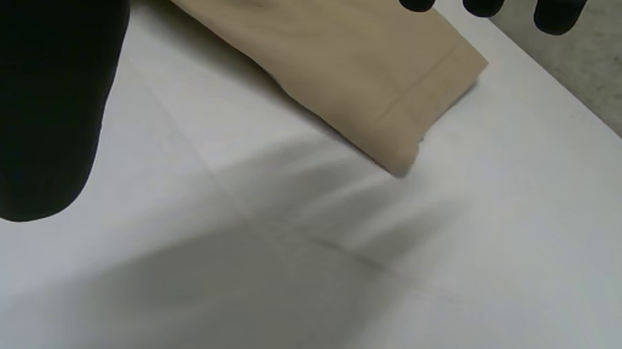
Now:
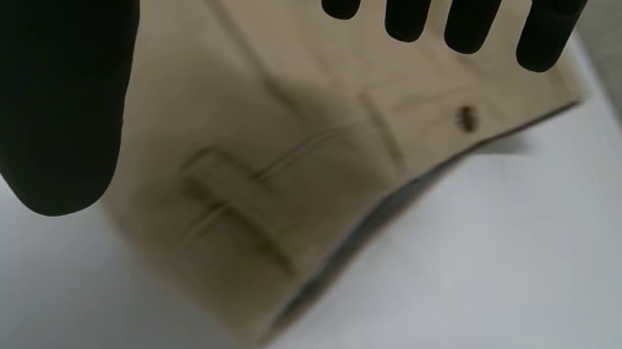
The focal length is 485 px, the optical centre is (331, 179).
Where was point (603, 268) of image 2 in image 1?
[583, 197]
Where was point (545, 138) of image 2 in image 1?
[475, 94]
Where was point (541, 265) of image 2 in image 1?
[533, 220]
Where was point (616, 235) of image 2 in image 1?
[577, 159]
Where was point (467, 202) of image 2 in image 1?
[437, 190]
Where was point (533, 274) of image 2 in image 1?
[530, 234]
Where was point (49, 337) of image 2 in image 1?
out of view
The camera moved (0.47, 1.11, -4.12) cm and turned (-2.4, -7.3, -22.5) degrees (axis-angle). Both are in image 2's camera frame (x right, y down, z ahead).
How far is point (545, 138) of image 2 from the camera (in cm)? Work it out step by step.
In image 1: (475, 94)
Lens distortion: small
Corrected for the turn = (475, 94) rotated by (2.4, 7.3, 22.5) degrees = (572, 146)
Disparity in x = 572 - 545 = 27 px
Pixels from centre = 572 - 331 = 241 px
Depth = (focal length * move right - pixels from centre * move ahead) / disparity = (485 * 0.47 - 241 * (-4.12)) / 27 = (227.95 - (-992.92)) / 27 = 1220.87 / 27 = 45.2 cm
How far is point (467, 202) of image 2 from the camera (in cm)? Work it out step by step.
In image 1: (437, 190)
Lens distortion: small
Corrected for the turn = (437, 190) rotated by (2.4, 7.3, 22.5) degrees = (493, 224)
Disparity in x = 493 - 467 = 26 px
Pixels from centre = 493 - 331 = 162 px
Depth = (focal length * move right - pixels from centre * move ahead) / disparity = (485 * 0.47 - 162 * (-4.12)) / 26 = (227.95 - (-667.44)) / 26 = 895.39 / 26 = 34.4 cm
